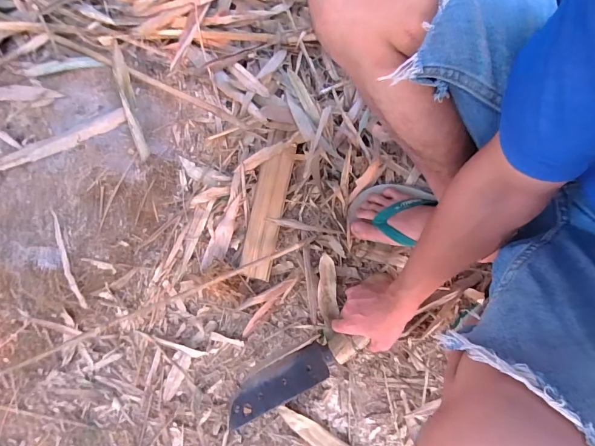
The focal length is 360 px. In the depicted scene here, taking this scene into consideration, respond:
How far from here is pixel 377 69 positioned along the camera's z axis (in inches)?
12.82

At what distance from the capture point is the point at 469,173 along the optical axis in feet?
1.16

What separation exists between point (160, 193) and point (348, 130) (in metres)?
0.36

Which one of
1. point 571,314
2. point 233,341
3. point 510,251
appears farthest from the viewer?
point 233,341

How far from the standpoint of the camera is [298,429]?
0.63 meters

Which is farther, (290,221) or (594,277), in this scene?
(290,221)

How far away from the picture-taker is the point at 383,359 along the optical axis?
0.62 m

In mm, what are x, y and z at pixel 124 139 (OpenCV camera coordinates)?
(-314, -152, 653)

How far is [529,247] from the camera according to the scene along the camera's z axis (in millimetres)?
349

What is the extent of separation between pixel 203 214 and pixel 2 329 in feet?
1.71

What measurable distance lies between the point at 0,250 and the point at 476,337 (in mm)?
781

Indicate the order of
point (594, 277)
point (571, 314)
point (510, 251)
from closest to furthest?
point (571, 314), point (594, 277), point (510, 251)

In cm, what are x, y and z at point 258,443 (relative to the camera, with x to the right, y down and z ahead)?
(-7.1, 40.1, 65.7)

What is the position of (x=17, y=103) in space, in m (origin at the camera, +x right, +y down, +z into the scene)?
(-0.528, -0.224, 0.680)

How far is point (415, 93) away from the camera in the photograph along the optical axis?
0.34 m

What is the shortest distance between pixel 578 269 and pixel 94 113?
0.75 m

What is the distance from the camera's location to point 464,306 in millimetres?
600

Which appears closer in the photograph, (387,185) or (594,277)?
(594,277)

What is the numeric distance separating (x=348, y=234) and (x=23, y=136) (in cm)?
62.0

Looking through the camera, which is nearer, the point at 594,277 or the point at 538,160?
the point at 538,160

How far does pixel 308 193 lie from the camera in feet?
2.16

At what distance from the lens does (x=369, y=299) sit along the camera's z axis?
558mm

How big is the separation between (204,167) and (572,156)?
1.836 feet
